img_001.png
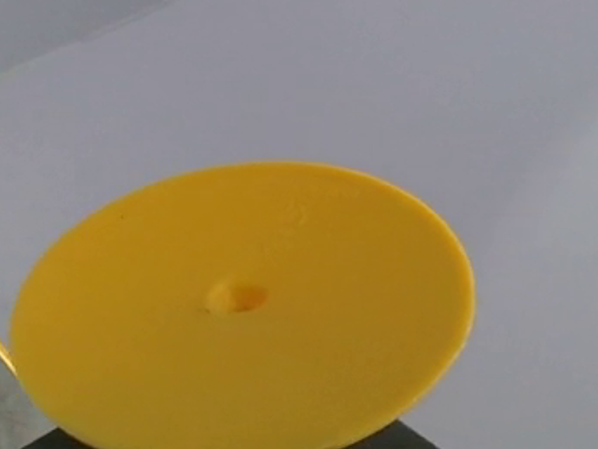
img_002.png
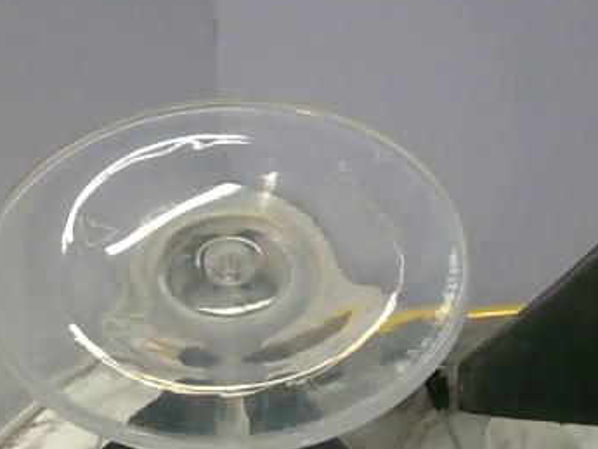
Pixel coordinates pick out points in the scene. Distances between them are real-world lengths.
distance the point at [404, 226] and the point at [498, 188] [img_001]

24.7in

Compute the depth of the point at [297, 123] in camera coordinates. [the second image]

4.4in

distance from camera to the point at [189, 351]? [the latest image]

3.6in

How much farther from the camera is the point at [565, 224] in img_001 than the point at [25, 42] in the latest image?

4.8in

